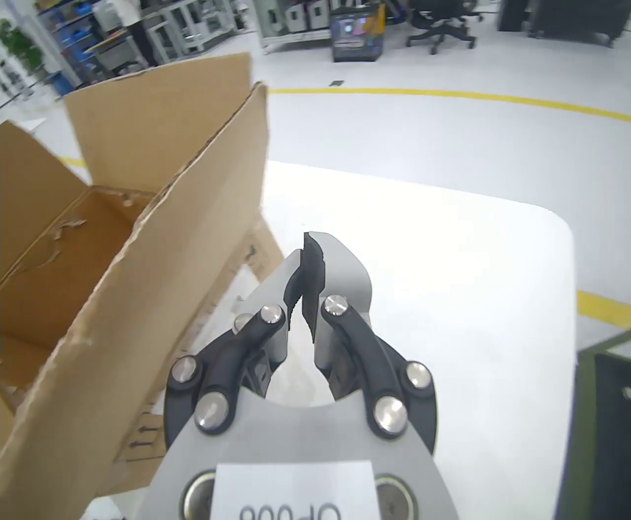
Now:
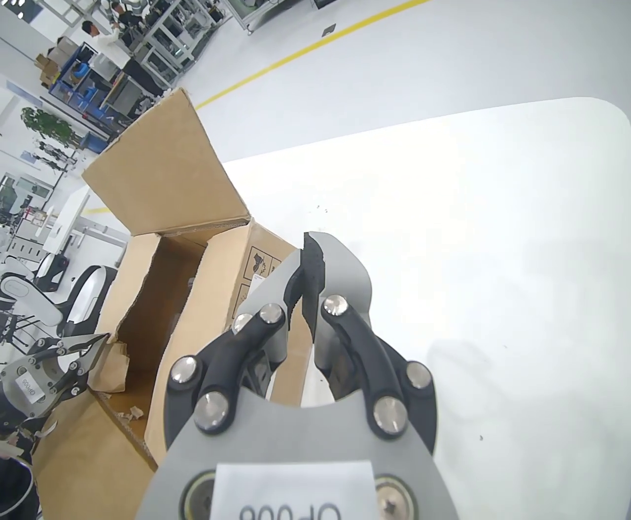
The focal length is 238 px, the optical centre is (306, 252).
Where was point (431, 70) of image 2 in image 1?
[411, 150]
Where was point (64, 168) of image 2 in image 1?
[15, 96]
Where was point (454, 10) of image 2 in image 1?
[442, 111]
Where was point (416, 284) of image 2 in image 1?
[382, 319]
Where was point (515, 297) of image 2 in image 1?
[464, 349]
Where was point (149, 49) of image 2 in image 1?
[161, 22]
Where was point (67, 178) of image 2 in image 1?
[13, 106]
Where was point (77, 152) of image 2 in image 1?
[36, 85]
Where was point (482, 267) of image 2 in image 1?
[441, 316]
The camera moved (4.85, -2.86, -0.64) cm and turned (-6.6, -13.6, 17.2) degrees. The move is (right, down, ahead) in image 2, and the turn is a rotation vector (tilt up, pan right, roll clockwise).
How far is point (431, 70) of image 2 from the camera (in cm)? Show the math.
Same point in image 1: (411, 150)
Lens distortion: too large to triangulate
Depth ≈ 113.0 cm
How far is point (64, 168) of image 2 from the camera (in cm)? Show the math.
Same point in image 1: (15, 96)
Lens distortion: too large to triangulate
Depth ≈ 530.3 cm
